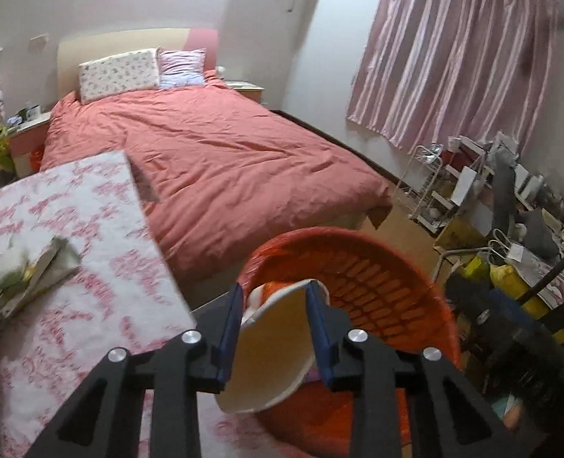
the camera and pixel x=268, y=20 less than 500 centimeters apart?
Yes.
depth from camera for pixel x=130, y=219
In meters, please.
0.255
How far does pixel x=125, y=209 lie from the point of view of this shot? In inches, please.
10.4
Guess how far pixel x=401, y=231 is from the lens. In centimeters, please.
169.4
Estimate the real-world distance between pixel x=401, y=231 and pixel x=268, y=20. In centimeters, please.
254.6
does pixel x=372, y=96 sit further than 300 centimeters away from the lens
No.
